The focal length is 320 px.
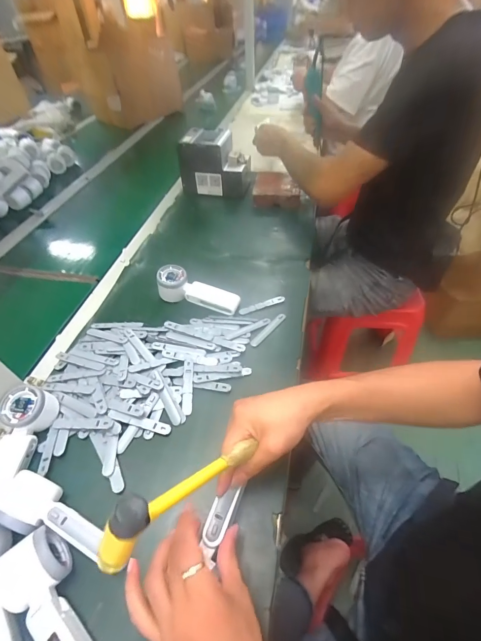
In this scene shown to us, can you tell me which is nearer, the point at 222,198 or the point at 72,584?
the point at 72,584

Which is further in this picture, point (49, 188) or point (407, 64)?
point (49, 188)

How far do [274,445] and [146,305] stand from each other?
18.25 inches

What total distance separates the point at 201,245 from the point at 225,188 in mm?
239

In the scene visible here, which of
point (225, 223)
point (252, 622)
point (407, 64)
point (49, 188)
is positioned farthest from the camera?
point (49, 188)

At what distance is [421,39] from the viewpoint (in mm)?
879

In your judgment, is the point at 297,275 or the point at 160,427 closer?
the point at 160,427

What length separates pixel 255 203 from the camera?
898 millimetres

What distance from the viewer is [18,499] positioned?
0.36 metres

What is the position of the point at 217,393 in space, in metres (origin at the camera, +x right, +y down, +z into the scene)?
(-0.036, 0.114, 0.496)

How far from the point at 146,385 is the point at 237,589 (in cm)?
28.0

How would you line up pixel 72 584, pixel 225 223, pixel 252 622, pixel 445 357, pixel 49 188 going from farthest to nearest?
pixel 445 357 → pixel 49 188 → pixel 225 223 → pixel 72 584 → pixel 252 622

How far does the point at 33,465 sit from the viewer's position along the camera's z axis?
0.43 metres

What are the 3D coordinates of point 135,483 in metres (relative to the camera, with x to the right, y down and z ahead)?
(-0.144, 0.223, 0.434)

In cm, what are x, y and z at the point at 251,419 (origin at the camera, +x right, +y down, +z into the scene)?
(1.2, 11.1, 35.5)

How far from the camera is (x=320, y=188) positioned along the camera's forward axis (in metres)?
0.78

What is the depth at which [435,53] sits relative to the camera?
0.59 m

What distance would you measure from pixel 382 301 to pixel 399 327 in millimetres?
160

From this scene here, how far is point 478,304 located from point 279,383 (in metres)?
1.23

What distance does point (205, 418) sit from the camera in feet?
1.57

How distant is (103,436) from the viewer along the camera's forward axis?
45.3cm

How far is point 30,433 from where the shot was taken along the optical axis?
444mm

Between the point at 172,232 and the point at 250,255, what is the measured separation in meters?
0.25
